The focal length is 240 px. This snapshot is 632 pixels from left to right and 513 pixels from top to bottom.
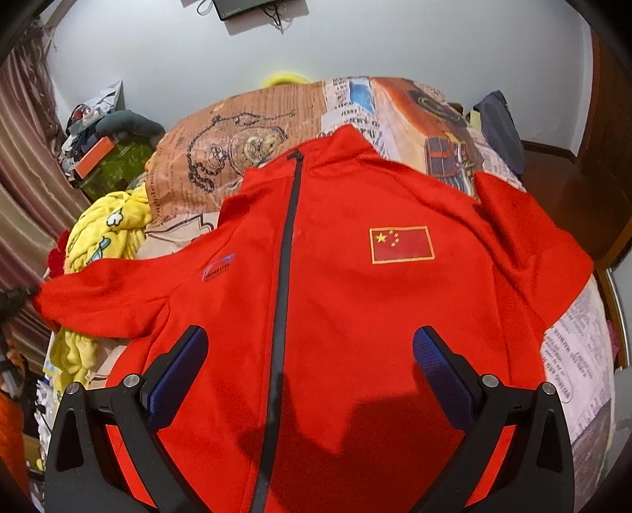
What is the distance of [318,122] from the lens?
1.296ft

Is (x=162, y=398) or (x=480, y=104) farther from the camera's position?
(x=480, y=104)

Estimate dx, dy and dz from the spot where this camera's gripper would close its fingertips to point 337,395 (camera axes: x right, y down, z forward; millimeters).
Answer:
(18, 54, 17)

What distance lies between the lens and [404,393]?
0.135 metres

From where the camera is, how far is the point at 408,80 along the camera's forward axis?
0.475 m

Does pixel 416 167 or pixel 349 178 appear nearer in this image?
pixel 349 178

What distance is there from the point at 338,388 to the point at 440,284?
4.49 inches

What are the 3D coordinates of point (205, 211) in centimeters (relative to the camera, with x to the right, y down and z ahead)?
(-20.7, -10.0, 45.0)

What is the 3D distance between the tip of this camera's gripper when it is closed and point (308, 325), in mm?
58

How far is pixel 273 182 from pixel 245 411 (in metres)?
0.277

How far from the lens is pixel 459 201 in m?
0.246

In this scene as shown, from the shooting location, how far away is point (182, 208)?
44.9 centimetres

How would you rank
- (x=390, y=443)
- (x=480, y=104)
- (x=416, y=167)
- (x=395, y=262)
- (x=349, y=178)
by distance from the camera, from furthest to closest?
(x=480, y=104) > (x=416, y=167) > (x=349, y=178) > (x=395, y=262) > (x=390, y=443)

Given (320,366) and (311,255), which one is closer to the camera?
(320,366)

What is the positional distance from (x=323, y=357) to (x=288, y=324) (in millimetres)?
40

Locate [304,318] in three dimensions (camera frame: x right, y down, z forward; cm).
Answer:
(-0.4, 4.5, 18.9)

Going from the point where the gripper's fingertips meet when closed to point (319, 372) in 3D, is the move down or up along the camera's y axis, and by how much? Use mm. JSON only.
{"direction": "down", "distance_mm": 43}

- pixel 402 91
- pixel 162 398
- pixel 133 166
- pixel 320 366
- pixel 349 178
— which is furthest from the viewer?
pixel 133 166

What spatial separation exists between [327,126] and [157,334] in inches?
16.10

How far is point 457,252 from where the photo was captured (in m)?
0.191

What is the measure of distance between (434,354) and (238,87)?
4.446ft

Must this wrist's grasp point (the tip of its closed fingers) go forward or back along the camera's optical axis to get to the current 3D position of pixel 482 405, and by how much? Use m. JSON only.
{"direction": "back", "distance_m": 0.076}

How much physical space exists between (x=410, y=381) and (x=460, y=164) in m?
0.344

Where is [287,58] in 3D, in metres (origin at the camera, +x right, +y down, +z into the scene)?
(-0.103, -0.960, 0.850)

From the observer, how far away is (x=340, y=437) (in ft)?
0.421

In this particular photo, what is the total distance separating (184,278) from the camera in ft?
1.012

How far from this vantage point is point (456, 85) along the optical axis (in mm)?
817
